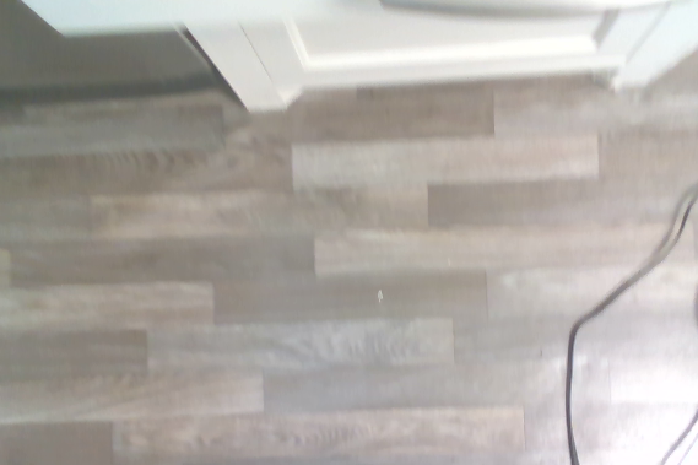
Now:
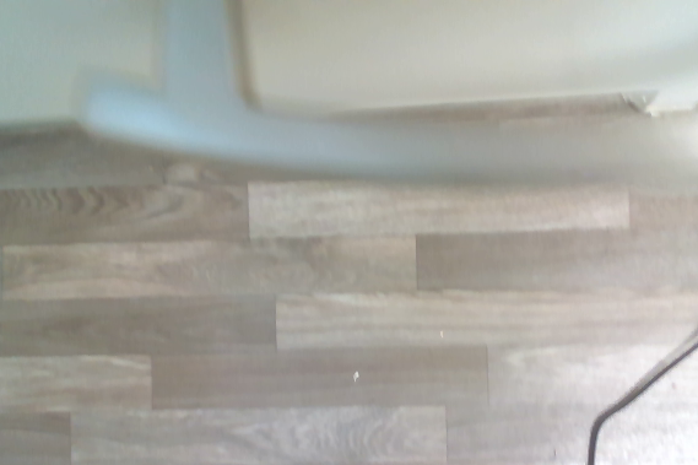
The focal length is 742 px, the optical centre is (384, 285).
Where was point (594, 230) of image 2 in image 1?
[569, 175]
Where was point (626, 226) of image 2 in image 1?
[596, 175]
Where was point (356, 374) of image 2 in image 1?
[380, 294]
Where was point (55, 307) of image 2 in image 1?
[135, 244]
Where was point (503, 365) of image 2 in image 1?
[499, 285]
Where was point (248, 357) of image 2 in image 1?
[292, 282]
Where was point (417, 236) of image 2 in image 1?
[429, 185]
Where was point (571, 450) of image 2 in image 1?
[554, 350]
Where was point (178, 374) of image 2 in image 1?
[236, 297]
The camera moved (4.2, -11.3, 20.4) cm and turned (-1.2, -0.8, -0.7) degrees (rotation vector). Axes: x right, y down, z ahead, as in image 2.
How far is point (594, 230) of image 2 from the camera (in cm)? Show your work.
In image 1: (569, 175)
Lens distortion: small
With the camera's turn undone = (569, 175) rotated by (1.2, 0.8, 0.7) degrees = (582, 161)
Shift in y = 161 - 230 = -69 px
Pixels from centre = 161 - 285 = -124 px
Depth = (focal length × move down - pixels from centre × move ahead) / shift = (742 × (-11.3) - (-124) × 20.4) / (-69) = (-8384.6 - (-2529.6)) / (-69) = -5855 / (-69) = 84.9 cm
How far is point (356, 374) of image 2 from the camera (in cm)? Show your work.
In image 1: (380, 294)
Lens distortion: small
With the camera's turn undone = (380, 294) rotated by (1.2, 0.8, 0.7) degrees = (390, 278)
Shift in y = 278 - 374 = -96 px
Pixels from centre = 278 - 285 = -7 px
Depth = (focal length × move down - pixels from centre × move ahead) / shift = (742 × (-11.3) - (-7) × 20.4) / (-96) = (-8384.6 - (-142.8)) / (-96) = -8241.8 / (-96) = 85.9 cm
